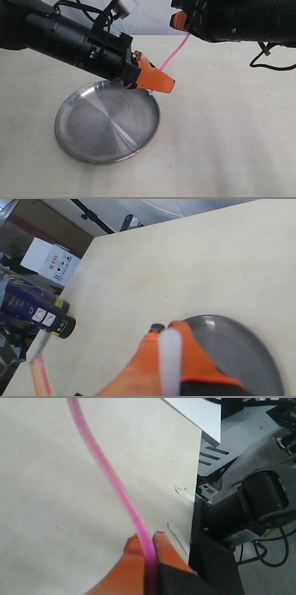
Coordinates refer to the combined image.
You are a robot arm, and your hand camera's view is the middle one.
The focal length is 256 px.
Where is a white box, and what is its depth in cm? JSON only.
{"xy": [49, 258], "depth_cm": 155.4}
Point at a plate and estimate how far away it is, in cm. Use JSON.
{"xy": [244, 357], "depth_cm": 36.9}
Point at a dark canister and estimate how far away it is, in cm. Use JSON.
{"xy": [36, 310], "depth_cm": 64.7}
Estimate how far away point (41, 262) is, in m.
1.523
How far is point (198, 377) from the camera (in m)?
0.073
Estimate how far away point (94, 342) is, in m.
0.628
